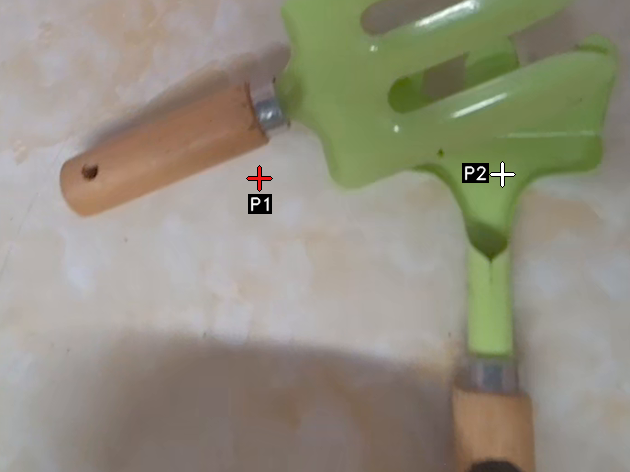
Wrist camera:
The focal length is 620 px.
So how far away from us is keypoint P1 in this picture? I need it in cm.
23.7
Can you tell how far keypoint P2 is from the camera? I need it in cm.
22.1
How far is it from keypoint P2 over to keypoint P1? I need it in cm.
8.5
